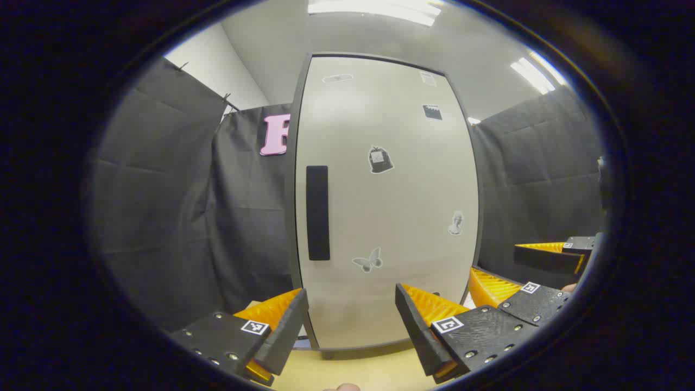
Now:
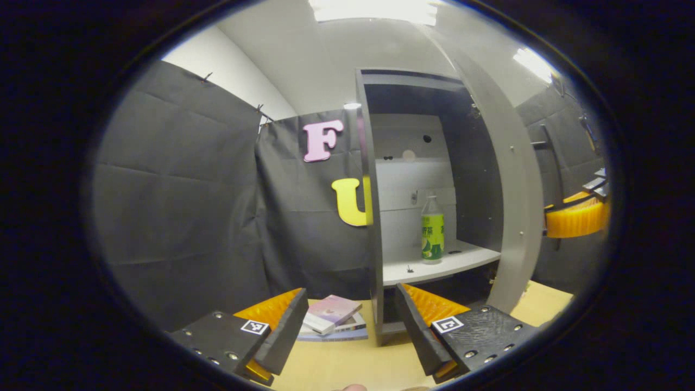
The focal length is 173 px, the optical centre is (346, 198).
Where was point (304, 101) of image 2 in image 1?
[278, 92]
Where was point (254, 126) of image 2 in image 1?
[216, 116]
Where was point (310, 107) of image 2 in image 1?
[283, 98]
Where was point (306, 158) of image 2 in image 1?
[262, 152]
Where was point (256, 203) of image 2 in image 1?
[206, 197]
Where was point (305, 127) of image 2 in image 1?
[266, 118]
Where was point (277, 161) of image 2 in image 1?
[232, 153]
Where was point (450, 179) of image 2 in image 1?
hidden
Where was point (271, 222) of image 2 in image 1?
[220, 218]
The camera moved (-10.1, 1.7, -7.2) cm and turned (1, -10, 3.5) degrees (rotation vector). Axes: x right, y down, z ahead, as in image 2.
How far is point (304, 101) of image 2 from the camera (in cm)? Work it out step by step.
Match in image 1: (278, 92)
Lens distortion: too large to triangulate
Estimated depth ≈ 281.4 cm
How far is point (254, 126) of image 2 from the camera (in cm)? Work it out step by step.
Match in image 1: (216, 116)
Lens distortion: too large to triangulate
Estimated depth ≈ 104.8 cm
